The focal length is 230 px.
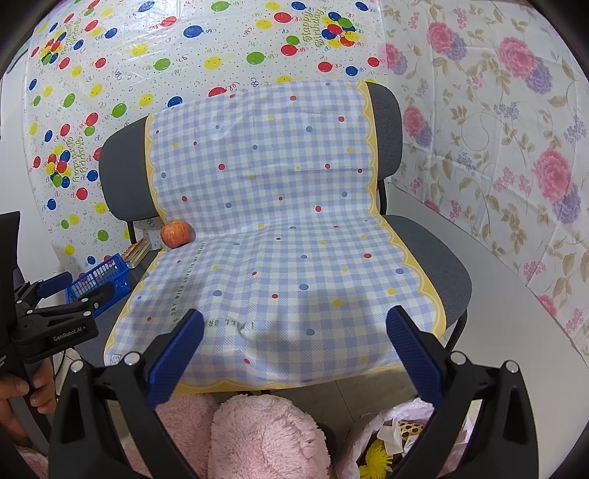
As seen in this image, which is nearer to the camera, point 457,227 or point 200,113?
point 200,113

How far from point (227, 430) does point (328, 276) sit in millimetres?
287

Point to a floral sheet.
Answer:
(497, 128)

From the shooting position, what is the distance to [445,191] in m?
0.566

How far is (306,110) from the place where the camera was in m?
0.460

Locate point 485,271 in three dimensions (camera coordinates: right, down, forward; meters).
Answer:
(0.541, 0.065, 0.472)

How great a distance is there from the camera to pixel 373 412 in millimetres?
528

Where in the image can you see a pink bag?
[390,439]

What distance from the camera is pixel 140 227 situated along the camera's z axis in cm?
61.5

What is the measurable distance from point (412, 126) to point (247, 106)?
536 mm

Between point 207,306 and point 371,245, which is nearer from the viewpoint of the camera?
point 207,306

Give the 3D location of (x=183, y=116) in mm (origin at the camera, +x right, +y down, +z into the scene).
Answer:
(-267, -321, 435)

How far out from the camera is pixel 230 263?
42.8 cm

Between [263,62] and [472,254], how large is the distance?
824 millimetres

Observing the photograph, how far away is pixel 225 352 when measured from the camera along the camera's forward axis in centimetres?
26.3

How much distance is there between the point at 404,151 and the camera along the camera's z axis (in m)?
0.692

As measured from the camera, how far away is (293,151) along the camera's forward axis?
49.1 centimetres

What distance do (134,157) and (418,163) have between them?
86.1 centimetres

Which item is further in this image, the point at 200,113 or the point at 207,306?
the point at 200,113
